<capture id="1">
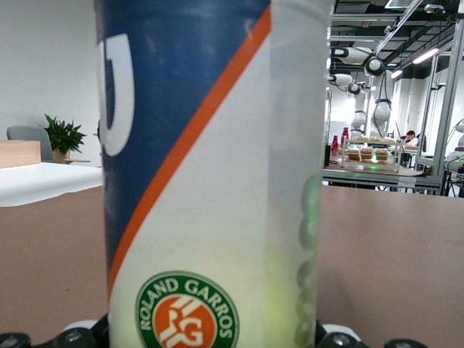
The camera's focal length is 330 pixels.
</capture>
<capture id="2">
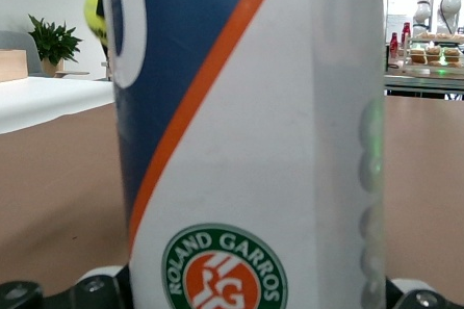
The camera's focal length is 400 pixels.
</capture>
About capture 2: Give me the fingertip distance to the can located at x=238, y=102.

10.4 cm

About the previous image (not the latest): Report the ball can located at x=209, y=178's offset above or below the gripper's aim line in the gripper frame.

7.2 cm up

